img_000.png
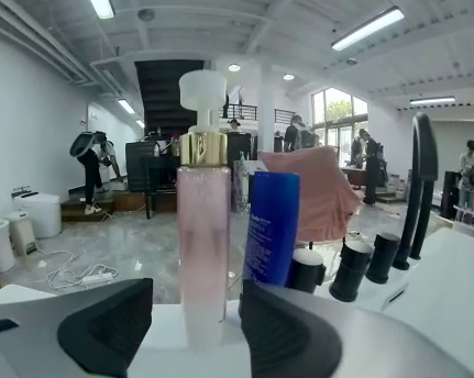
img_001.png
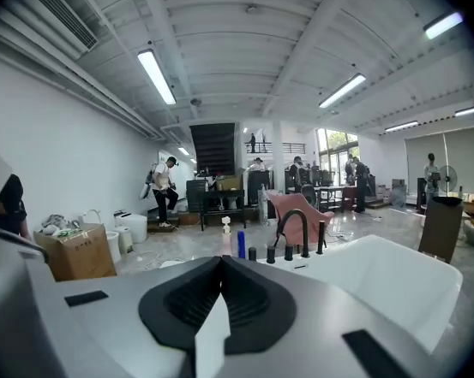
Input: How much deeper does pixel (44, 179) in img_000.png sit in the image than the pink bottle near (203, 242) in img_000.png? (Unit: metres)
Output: 1.38
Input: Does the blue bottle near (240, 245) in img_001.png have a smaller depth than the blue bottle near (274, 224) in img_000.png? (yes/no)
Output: no
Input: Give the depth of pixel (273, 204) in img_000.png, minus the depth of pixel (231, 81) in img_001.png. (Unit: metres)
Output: -1.95
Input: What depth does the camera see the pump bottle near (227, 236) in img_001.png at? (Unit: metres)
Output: 0.59
